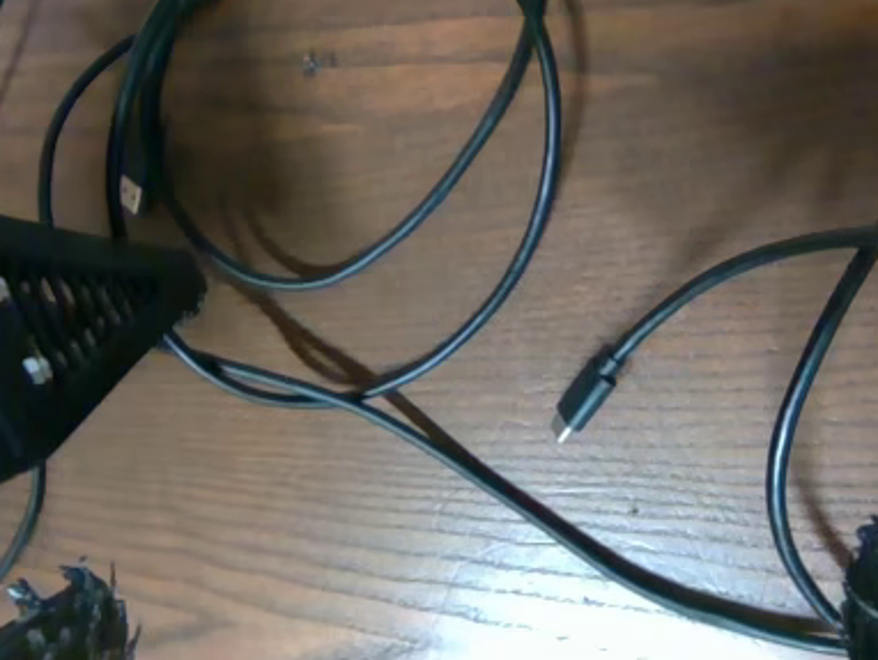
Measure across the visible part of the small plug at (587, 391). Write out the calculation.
True span ≈ 3.1 cm
Edge pixels: (556, 434), (614, 356)
Span in the image = sqrt((614 - 556)^2 + (434 - 356)^2) = 97 px
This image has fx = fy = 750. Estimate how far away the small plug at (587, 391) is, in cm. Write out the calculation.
Depth = focal length * true span / span in the image = 750 * 3.1 / 97 = 24.0 cm
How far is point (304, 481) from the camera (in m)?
0.270
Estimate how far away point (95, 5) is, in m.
0.304
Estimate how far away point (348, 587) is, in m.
0.263
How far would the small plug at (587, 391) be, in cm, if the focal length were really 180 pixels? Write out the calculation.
Depth = focal length * true span / span in the image = 180 * 3.1 / 97 = 5.8 cm
